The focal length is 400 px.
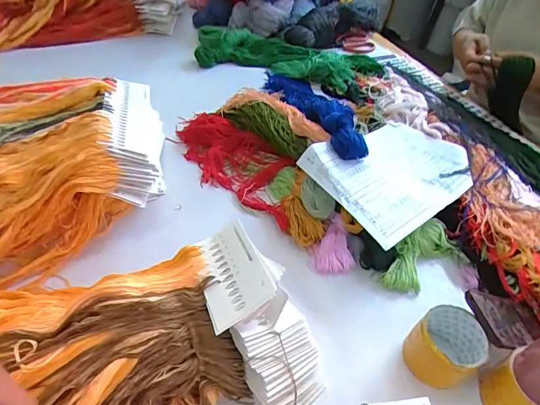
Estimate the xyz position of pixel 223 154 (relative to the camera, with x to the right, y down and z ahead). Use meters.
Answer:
(-0.089, -0.090, 0.757)

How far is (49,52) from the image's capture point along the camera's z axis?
3.239 feet

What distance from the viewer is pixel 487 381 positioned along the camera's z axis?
0.499 metres

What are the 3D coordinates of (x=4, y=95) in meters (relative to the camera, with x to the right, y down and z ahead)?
(-0.452, -0.183, 0.678)

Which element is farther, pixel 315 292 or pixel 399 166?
pixel 399 166

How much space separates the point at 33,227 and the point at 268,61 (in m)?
0.694

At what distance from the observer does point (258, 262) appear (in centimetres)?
45.9

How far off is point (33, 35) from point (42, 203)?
69.0 cm

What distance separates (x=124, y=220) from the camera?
0.656 meters

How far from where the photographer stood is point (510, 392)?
480mm

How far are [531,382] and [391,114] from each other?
0.572 m

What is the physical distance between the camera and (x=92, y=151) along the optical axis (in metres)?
0.561

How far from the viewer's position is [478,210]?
0.666 meters

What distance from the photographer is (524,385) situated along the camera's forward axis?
460 mm

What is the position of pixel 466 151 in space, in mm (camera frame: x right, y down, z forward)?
(358, -93, 726)

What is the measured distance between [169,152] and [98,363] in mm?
466

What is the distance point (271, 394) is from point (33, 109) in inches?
23.00

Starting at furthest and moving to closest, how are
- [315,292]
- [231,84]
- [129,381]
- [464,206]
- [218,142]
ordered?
[231,84] → [218,142] → [464,206] → [315,292] → [129,381]

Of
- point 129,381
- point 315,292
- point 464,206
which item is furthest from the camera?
point 464,206

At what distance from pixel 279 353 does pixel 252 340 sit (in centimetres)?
3.5

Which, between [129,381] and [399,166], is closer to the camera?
[129,381]

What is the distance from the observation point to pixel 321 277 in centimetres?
62.4

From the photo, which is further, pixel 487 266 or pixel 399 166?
pixel 399 166
